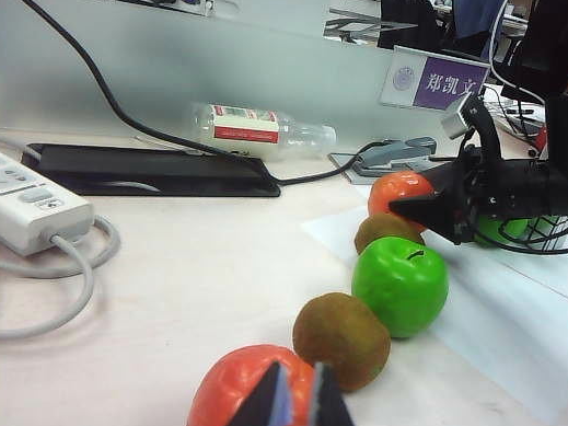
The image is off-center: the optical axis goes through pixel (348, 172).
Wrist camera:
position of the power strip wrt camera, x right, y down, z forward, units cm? (-24.3, 2.8, 38.3)
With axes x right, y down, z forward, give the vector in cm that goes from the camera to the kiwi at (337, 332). (-0.8, 10.9, 33.9)
